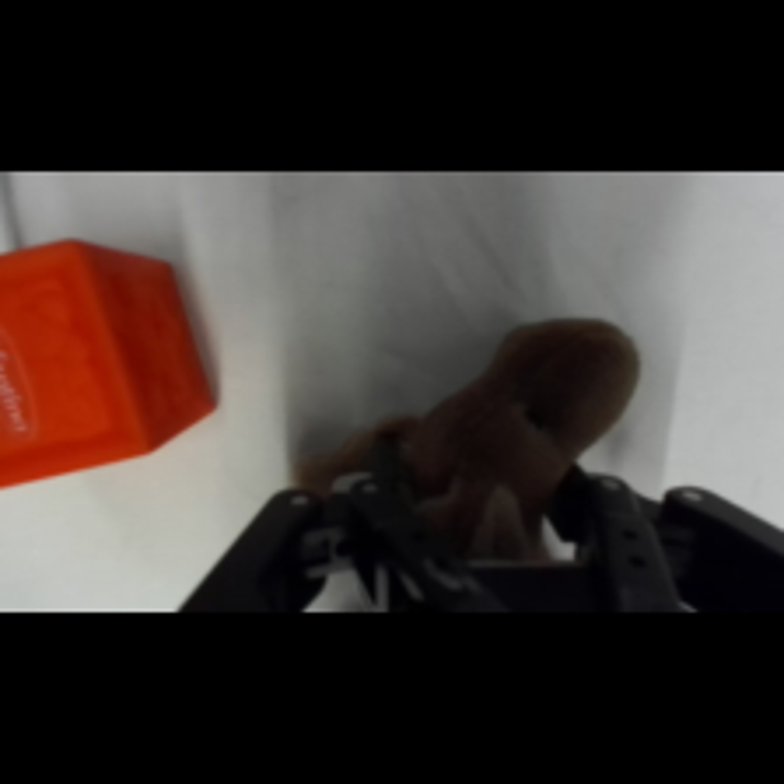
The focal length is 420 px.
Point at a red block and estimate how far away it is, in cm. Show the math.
Pixel: (89, 358)
Edge pixels: (108, 250), (108, 463)
Apparent size = 463 - 250 = 213 px
Actual size ≈ 5.3 cm
Depth = focal length * actual size / apparent size = 420 * 5.3 / 213 = 10.5 cm
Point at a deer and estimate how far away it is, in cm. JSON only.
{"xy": [526, 411], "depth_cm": 12.2}
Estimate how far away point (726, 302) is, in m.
0.156
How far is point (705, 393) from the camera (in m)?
0.162
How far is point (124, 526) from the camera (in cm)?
16.0
